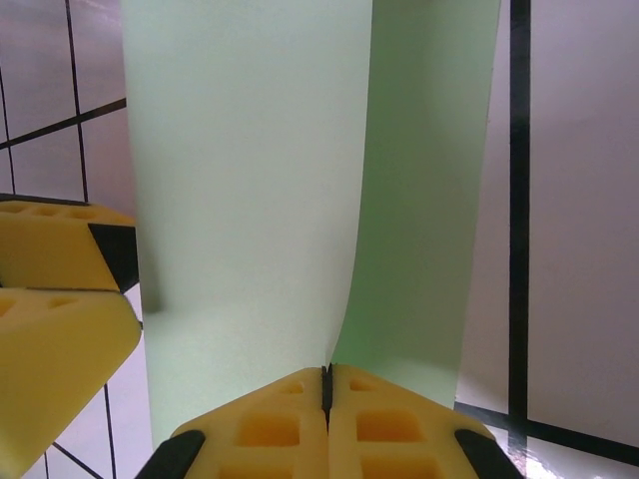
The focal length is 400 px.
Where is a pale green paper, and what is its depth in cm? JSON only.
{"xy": [431, 47], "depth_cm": 9.2}
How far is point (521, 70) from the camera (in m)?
0.082
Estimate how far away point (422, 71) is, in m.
0.094
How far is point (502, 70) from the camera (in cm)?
8.4
